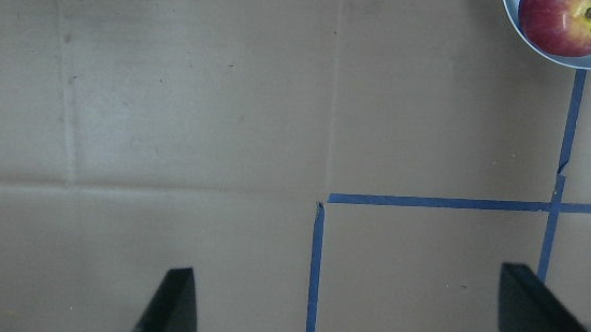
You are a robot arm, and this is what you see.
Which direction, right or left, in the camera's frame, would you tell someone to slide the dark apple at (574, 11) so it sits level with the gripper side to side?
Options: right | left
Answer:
left
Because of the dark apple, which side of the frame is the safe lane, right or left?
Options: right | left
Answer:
left
